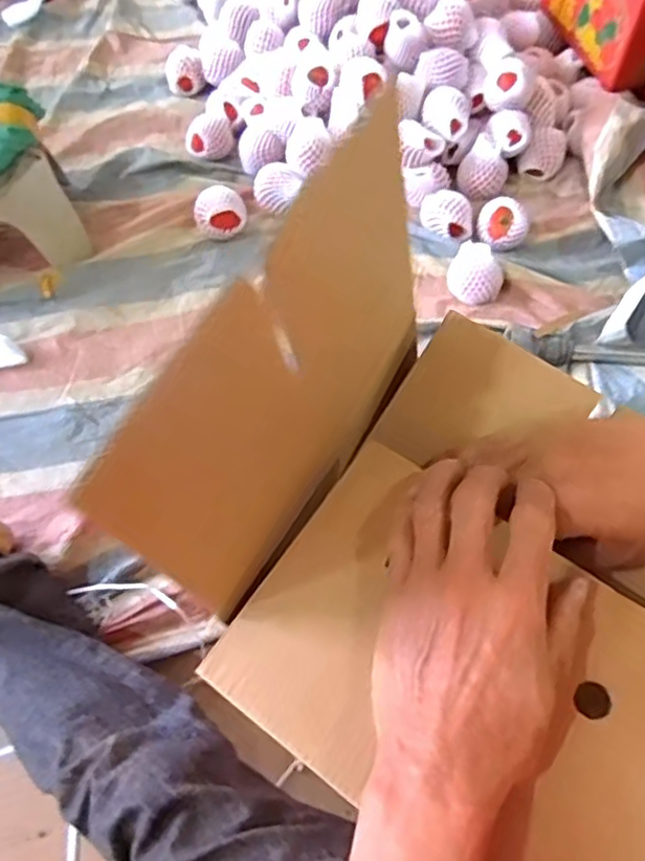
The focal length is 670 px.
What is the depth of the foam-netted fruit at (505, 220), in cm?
102.9
